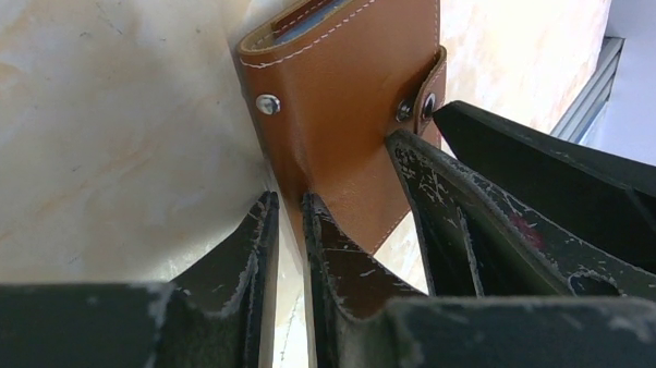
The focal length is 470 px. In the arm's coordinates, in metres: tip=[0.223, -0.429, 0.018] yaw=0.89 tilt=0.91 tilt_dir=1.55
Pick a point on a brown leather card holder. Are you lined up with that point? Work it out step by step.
Brown leather card holder: pixel (343, 59)
Spot straight below the gripper: (288, 204)
Offset right in the picture ~ 0.012 m
Offset up in the picture ~ 0.046 m
Picture right, in the arm's axes = (cos(yaw), sin(yaw)) = (cos(0.89), sin(0.89)) = (0.629, 0.777)
Picture up, in the arm's axes = (-sin(yaw), cos(yaw)) = (-0.777, 0.629)
Move = offset right * picture right + offset up * picture up = 0.012 * (0.629, 0.777) + 0.046 * (-0.777, 0.629) = (-0.028, 0.038) m
Target = tip + move = (0.223, -0.429) + (-0.028, 0.038) = (0.195, -0.391) m
Distance to move = sqrt((-0.028)**2 + 0.038**2) = 0.047 m
Lined up (within 0.02 m)? 0.047 >= 0.02, so no
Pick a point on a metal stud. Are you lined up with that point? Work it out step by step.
Metal stud: pixel (266, 100)
Spot straight below the gripper: (288, 204)
Offset right in the picture ~ -0.012 m
Offset up in the picture ~ 0.037 m
Picture right, in the arm's axes = (cos(yaw), sin(yaw)) = (cos(0.89), sin(0.89)) = (0.629, 0.777)
Picture up, in the arm's axes = (-sin(yaw), cos(yaw)) = (-0.777, 0.629)
Move = offset right * picture right + offset up * picture up = -0.012 * (0.629, 0.777) + 0.037 * (-0.777, 0.629) = (-0.036, 0.014) m
Target = tip + move = (0.223, -0.429) + (-0.036, 0.014) = (0.187, -0.415) m
Distance to move = sqrt((-0.036)**2 + 0.014**2) = 0.039 m
Lined up (within 0.02 m)? 0.039 >= 0.02, so no
